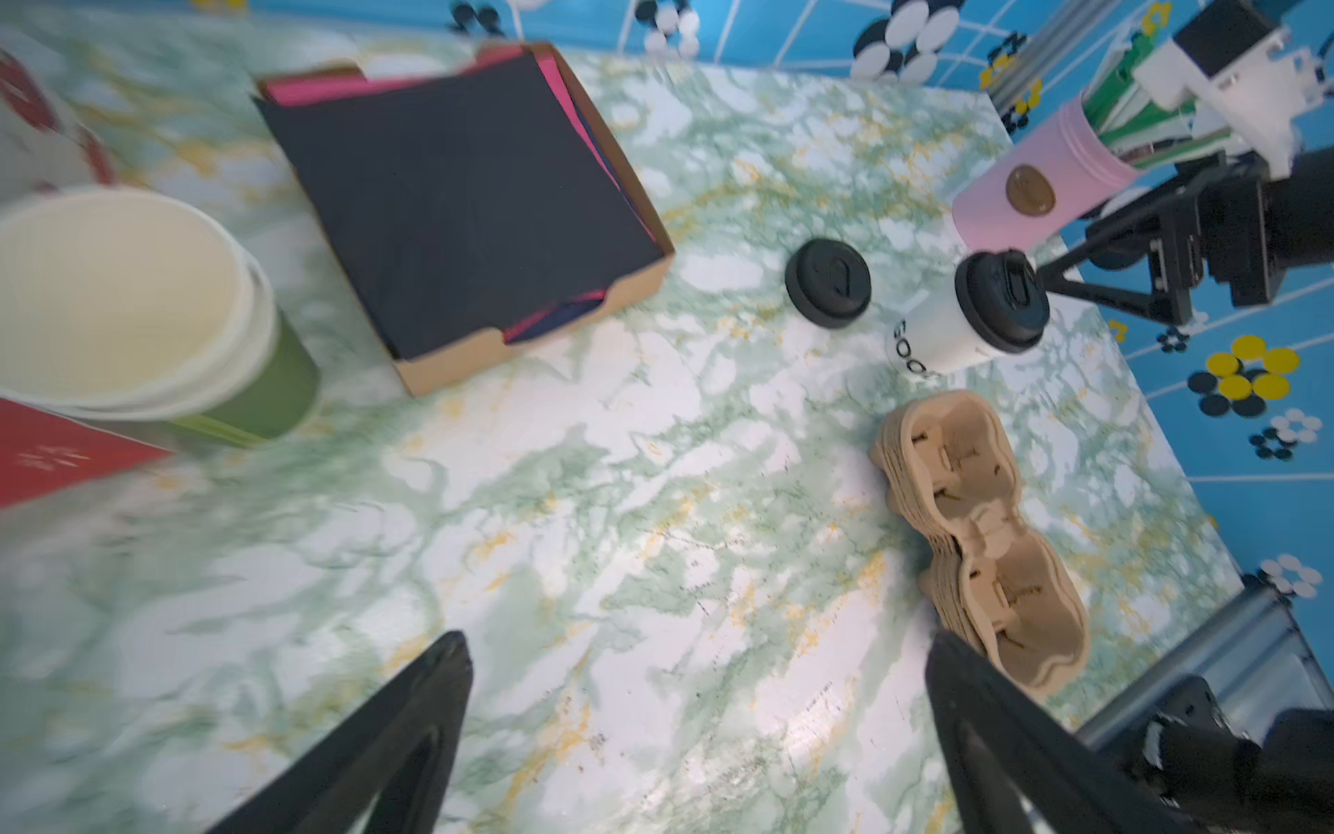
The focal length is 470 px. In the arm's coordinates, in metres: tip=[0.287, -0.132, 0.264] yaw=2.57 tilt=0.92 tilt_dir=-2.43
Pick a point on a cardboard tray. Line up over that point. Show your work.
Cardboard tray: pixel (456, 362)
Spot straight below the gripper: (560, 617)
Error right in the picture ≈ -0.087 m
Error up in the picture ≈ 0.148 m
Picture right, in the arm's axes = (cos(yaw), sin(yaw)) = (cos(2.57), sin(2.57)) = (-0.841, 0.541)
Picture up, in the arm's axes = (-sin(yaw), cos(yaw)) = (-0.541, -0.841)
Move = error right × picture right + error up × picture up = -0.087 × (-0.841, 0.541) + 0.148 × (-0.541, -0.841) = (-0.007, -0.172) m
New position = tip + move = (0.287, -0.132) + (-0.007, -0.172) = (0.280, -0.304) m
Length of the move = √((-0.007)² + (-0.172)²) = 0.172 m
Lined up already (within 0.02 m)? 0.172 ≥ 0.02, so no
